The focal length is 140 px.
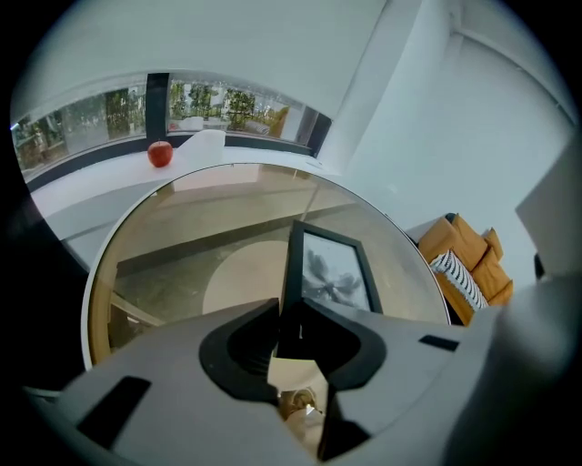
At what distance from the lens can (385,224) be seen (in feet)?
1.196

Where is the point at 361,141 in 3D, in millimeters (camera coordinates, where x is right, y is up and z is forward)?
(412, 530, 658)

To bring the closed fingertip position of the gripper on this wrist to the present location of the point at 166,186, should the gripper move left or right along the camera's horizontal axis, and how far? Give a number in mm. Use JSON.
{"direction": "left", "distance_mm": 209}

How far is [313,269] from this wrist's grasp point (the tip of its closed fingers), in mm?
34

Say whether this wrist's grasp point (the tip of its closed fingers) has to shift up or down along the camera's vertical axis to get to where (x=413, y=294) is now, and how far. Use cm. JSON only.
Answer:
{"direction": "down", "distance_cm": 11.0}

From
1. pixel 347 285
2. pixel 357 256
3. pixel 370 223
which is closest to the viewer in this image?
pixel 347 285

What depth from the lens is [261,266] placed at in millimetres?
434

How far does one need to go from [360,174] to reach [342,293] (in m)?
1.093

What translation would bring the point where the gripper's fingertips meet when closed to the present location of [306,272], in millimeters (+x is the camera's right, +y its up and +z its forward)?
(8, 14, 23)

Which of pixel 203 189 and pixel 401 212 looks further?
pixel 401 212

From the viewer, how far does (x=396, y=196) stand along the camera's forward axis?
1353mm

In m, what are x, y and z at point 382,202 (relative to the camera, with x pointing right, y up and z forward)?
(1.139, 0.377, 1.498)

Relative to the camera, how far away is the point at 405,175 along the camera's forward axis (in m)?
1.204

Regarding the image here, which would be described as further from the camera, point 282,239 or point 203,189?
point 282,239

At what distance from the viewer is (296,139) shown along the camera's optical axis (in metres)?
0.948

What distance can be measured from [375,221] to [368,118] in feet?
2.130

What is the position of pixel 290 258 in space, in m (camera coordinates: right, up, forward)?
(0.000, -0.025, 0.134)

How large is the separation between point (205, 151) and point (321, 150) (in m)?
0.754

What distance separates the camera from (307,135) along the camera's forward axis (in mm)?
868

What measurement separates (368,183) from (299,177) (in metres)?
1.132

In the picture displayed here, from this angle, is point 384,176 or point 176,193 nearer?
point 176,193

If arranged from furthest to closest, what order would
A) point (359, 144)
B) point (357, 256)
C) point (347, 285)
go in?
point (359, 144)
point (357, 256)
point (347, 285)

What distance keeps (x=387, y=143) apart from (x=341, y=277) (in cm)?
126.3

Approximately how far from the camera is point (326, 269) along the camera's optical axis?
0.458 ft

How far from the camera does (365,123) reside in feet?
1.952

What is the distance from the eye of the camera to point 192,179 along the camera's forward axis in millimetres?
220

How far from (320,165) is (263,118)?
0.472 m
